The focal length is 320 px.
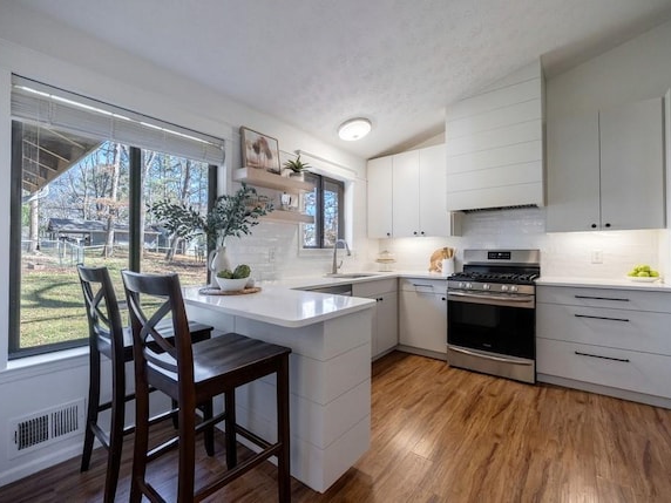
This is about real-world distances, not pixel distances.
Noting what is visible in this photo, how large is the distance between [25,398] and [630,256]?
444 centimetres

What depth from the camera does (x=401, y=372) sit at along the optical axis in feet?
9.78

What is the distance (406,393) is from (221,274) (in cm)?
172

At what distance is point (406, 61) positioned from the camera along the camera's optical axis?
2583mm

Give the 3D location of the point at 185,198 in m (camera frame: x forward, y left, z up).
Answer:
(2.42, 1.12, 0.40)

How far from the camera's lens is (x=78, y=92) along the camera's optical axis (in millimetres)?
1784

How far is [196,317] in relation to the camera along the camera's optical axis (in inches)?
84.5

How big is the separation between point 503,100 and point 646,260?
1929 millimetres

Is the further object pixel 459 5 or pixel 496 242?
pixel 496 242

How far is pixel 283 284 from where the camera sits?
2593 millimetres

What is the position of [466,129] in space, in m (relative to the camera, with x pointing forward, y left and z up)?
(3.29, -1.36, 1.27)

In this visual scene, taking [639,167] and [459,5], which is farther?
[639,167]

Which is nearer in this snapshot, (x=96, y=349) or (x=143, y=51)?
(x=96, y=349)

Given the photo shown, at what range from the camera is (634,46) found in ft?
9.26

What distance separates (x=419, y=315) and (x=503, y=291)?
0.90m

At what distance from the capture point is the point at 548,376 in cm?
275

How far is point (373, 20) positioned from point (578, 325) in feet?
9.29

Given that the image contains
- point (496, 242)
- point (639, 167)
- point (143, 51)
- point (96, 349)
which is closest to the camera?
point (96, 349)

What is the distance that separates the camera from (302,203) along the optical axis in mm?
3308

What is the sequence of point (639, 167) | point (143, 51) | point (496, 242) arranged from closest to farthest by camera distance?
1. point (143, 51)
2. point (639, 167)
3. point (496, 242)

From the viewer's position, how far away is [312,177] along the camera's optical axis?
3543mm

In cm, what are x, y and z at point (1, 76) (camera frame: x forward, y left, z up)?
(156, 161, 84)

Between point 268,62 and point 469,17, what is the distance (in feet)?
4.88
